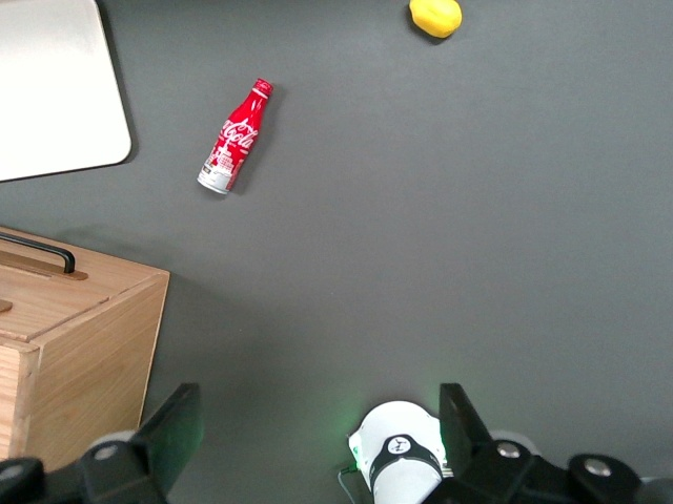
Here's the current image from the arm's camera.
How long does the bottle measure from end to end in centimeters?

18.5 cm

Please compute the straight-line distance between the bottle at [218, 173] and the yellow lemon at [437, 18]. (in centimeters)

40.9 cm

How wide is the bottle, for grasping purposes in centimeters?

4.8 cm

